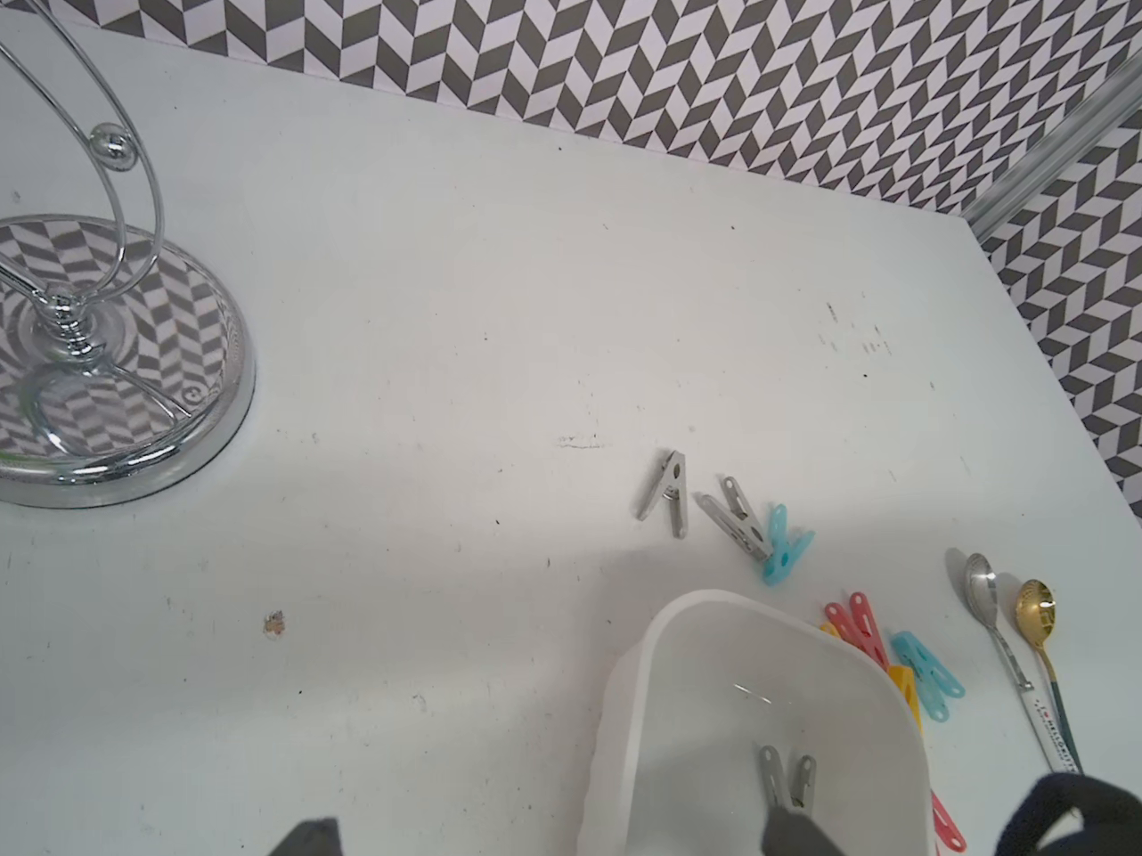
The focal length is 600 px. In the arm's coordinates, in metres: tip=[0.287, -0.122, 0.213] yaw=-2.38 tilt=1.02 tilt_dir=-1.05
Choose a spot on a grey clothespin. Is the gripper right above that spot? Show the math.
Grey clothespin: pixel (808, 781)
Where the gripper would land: (361, 838)
Gap right in the picture ~ 0.247 m
Gap up in the picture ~ 0.027 m
Picture right, in the arm's axes = (cos(yaw), sin(yaw)) = (cos(-2.38), sin(-2.38)) = (-0.724, -0.690)
Picture up, in the arm's axes = (-sin(yaw), cos(yaw)) = (0.690, -0.724)
Move = gap right * picture right + gap up * picture up = 0.247 * (-0.724, -0.690) + 0.027 * (0.690, -0.724) = (-0.160, -0.190) m
New position = tip + move = (0.287, -0.122) + (-0.160, -0.190) = (0.127, -0.312) m
Distance to move = sqrt((-0.160)**2 + (-0.190)**2) = 0.248 m
Lined up (within 0.02 m)? 0.248 >= 0.02, so no
